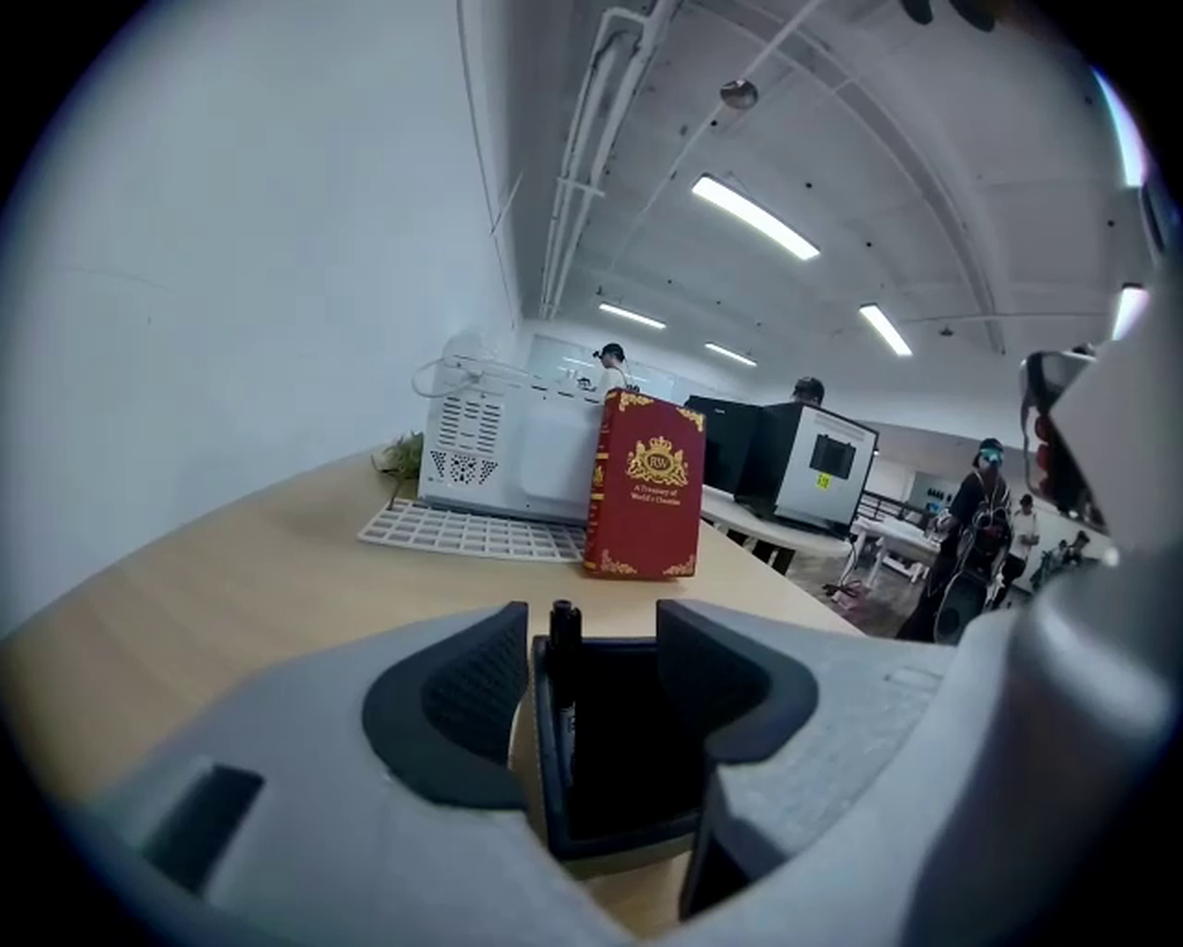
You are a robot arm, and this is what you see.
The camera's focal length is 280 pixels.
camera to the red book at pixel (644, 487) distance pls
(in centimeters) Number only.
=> 41.2
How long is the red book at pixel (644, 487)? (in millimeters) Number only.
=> 280
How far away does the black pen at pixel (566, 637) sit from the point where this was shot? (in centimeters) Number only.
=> 10.6
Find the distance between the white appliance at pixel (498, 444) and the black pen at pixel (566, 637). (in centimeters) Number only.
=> 38.6
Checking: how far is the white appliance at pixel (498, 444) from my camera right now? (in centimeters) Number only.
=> 44.8
